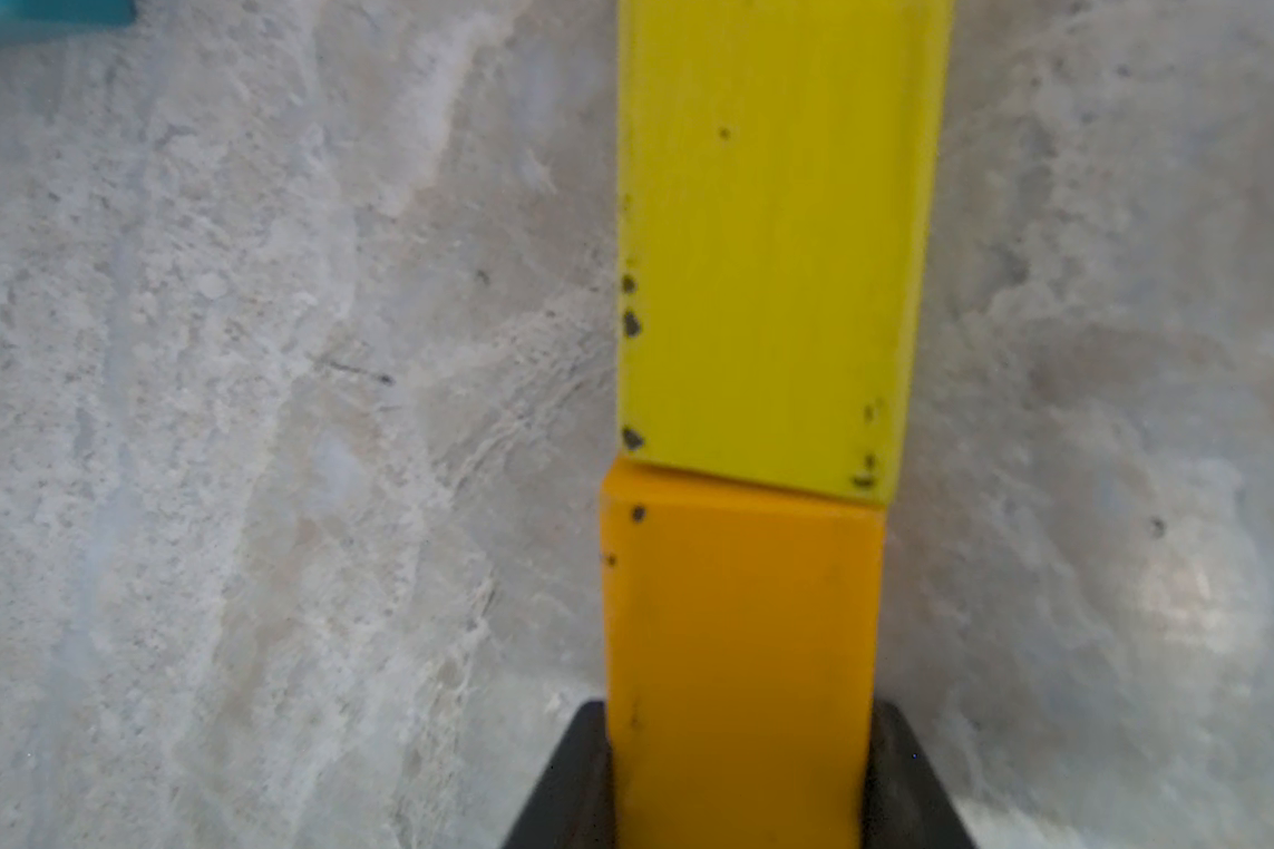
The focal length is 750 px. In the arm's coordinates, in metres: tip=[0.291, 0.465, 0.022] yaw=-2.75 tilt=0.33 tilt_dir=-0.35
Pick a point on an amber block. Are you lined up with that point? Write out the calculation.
Amber block: at (740, 611)
Spot straight below the gripper: (751, 744)
Offset right in the picture ≈ 0.002 m
Offset up in the picture ≈ 0.027 m
Picture right, in the arm's axes = (cos(yaw), sin(yaw)) = (cos(-2.75), sin(-2.75)) = (-0.924, -0.382)
Picture up, in the arm's axes = (-sin(yaw), cos(yaw)) = (0.382, -0.924)
Move = offset right * picture right + offset up * picture up = 0.002 * (-0.924, -0.382) + 0.027 * (0.382, -0.924) = (0.008, -0.026) m
Goal = tip + move = (0.291, 0.465) + (0.008, -0.026) = (0.299, 0.439) m
Length of the move = sqrt(0.008^2 + (-0.026)^2) = 0.027 m
Lined up (within 0.02 m)? 0.027 >= 0.02, so no
